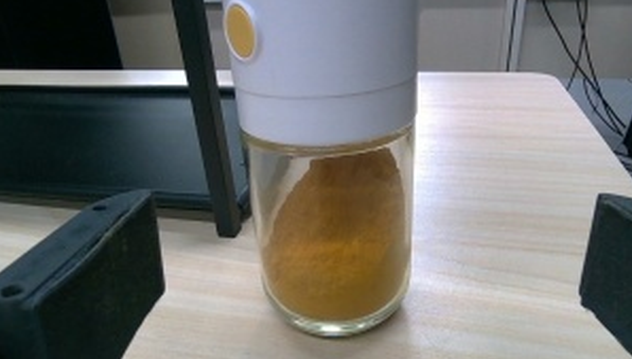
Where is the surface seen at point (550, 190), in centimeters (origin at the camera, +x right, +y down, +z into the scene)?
(14.6, 0.7, 28.4)

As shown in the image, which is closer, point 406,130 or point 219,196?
point 406,130

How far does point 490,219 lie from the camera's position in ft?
0.841

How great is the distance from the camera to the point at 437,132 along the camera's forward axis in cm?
38.1

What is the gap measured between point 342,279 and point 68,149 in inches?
11.19

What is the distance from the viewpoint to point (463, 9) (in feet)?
4.681

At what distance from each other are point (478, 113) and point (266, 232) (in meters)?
0.310

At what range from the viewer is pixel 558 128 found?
1.245 ft

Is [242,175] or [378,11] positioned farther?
[242,175]

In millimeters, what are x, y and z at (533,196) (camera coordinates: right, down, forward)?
(133, 10, 278)

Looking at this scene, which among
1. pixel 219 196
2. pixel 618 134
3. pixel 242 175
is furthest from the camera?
pixel 618 134

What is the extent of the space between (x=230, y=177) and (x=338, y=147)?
0.386 ft

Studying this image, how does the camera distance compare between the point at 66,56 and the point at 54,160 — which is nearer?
the point at 54,160

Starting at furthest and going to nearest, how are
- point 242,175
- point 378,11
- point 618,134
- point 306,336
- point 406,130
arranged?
point 618,134, point 242,175, point 306,336, point 406,130, point 378,11

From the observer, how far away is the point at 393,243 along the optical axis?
6.61 inches

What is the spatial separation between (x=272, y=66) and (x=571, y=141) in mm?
307

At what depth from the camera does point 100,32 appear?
144.9cm

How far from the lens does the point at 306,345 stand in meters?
0.181

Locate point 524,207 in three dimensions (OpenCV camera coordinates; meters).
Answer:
(0.123, 0.016, 0.268)

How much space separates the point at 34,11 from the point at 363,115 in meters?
1.638

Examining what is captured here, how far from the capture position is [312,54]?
12.8 centimetres

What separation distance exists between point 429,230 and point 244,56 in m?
0.154

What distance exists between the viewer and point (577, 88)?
142.7 centimetres
